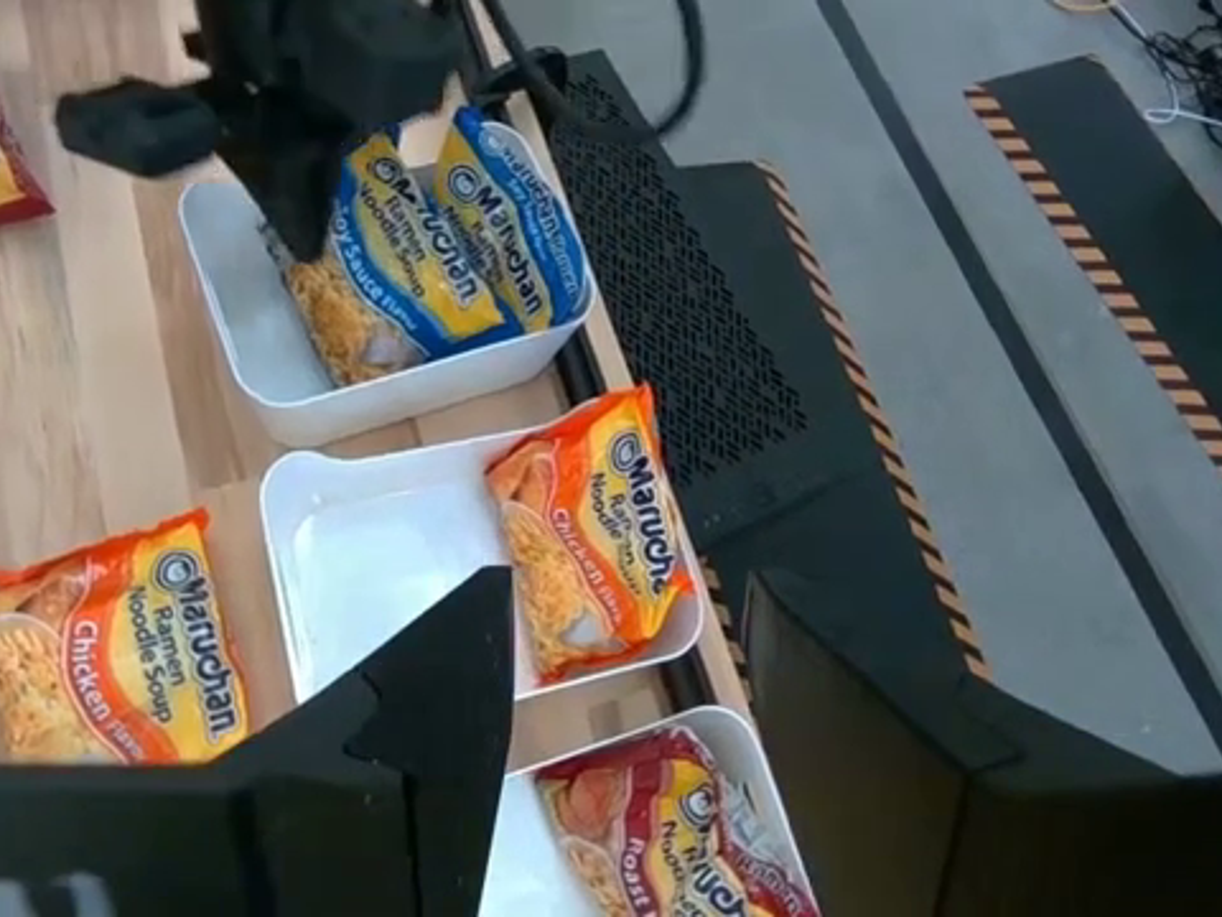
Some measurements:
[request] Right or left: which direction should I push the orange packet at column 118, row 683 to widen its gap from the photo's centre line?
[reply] left
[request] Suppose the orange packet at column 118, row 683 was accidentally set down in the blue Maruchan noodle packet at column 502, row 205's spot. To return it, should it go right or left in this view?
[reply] left
